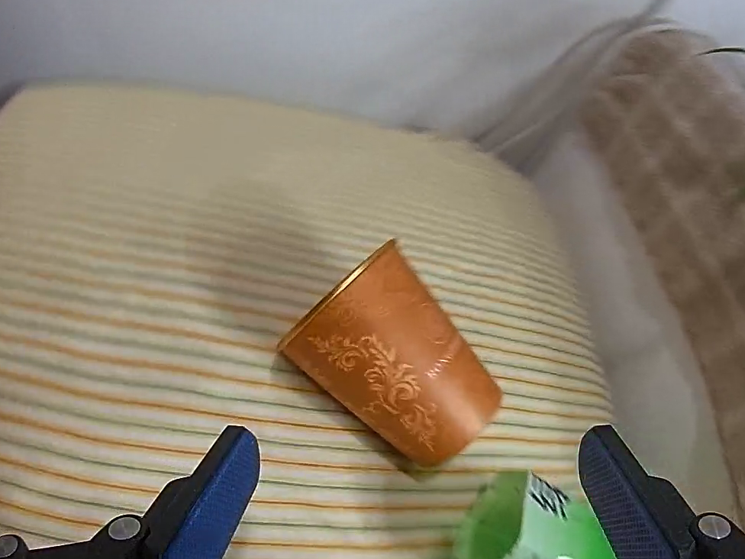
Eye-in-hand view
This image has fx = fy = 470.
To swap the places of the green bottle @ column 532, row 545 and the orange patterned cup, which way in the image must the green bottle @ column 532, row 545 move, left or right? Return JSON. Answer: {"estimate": "left"}
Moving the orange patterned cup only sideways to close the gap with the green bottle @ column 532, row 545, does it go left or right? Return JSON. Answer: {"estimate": "right"}
